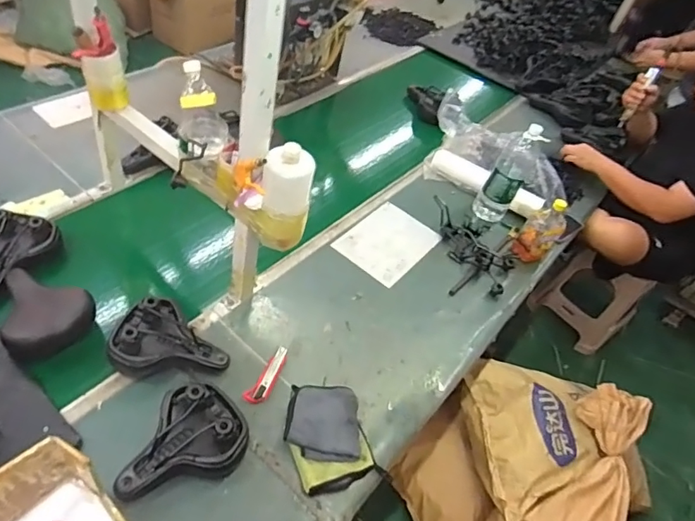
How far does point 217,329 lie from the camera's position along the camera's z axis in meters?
1.15

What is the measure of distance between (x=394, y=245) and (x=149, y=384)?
2.565ft

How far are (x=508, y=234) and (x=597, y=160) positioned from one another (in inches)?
22.50

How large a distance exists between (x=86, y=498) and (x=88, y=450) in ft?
0.60

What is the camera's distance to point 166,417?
0.93 meters

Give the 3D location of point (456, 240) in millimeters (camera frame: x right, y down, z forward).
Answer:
(324, -60, 1531)

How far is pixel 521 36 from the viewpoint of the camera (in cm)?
247.8

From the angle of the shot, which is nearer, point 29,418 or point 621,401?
point 29,418

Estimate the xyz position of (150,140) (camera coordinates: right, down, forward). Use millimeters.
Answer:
(-499, -305, 1211)

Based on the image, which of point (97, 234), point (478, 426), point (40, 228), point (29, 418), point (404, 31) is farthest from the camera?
point (404, 31)

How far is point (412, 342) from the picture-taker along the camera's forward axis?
4.074ft

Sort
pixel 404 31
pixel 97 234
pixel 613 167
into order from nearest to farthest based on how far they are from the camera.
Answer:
pixel 97 234 → pixel 613 167 → pixel 404 31

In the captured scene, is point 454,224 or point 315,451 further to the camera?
point 454,224

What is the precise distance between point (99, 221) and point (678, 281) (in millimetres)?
2546

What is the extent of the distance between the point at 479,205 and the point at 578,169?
23.94 inches

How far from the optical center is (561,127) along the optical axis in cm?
207.6

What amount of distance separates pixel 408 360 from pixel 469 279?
13.73 inches

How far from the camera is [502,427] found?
1516mm

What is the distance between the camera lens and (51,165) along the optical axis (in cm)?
134.5

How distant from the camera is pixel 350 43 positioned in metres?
2.42

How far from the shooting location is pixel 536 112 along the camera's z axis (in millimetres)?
2155

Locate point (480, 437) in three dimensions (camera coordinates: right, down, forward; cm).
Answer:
(39.5, 53.4, 153.5)

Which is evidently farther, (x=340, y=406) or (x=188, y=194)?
(x=188, y=194)
